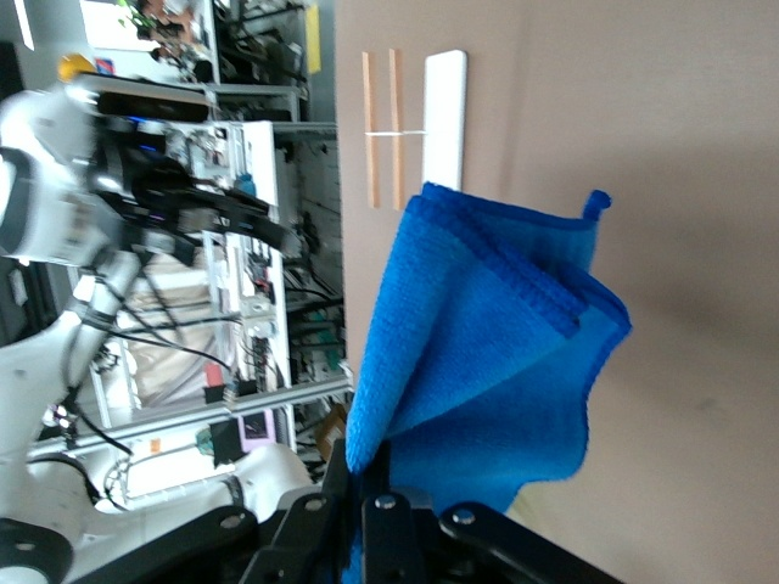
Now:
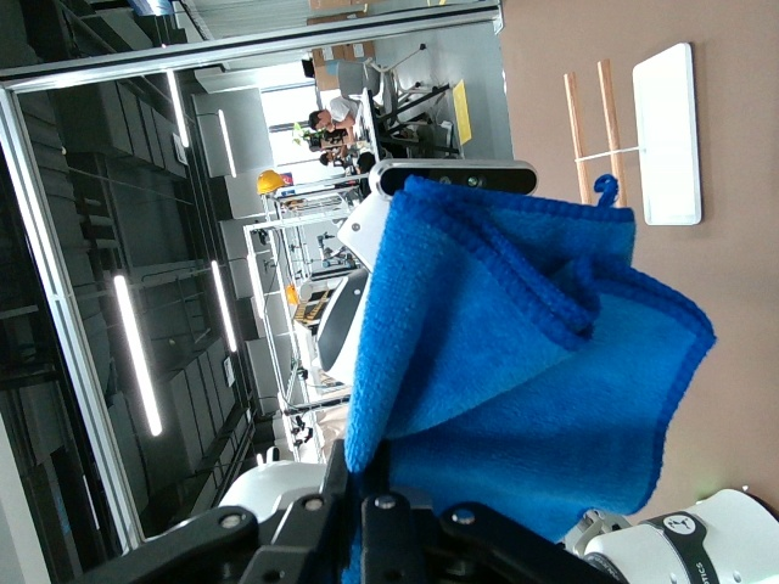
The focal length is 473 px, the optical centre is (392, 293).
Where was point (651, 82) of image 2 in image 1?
[437, 76]
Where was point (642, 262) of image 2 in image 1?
hidden
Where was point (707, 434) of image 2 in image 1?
hidden
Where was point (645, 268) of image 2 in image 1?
hidden
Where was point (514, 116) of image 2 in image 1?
[339, 68]
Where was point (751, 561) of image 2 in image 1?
hidden
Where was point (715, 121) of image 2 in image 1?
[473, 124]
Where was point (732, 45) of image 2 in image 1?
[488, 66]
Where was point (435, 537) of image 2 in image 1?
on the gripper
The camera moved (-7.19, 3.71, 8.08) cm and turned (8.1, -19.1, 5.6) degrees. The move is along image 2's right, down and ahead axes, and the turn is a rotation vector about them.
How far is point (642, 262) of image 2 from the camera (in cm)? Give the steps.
Same point in image 1: hidden, so can't triangulate
Depth by eye ≈ 78.2 cm
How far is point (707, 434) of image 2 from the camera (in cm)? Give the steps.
Same point in image 1: hidden, so can't triangulate
Depth by eye ≈ 70.6 cm
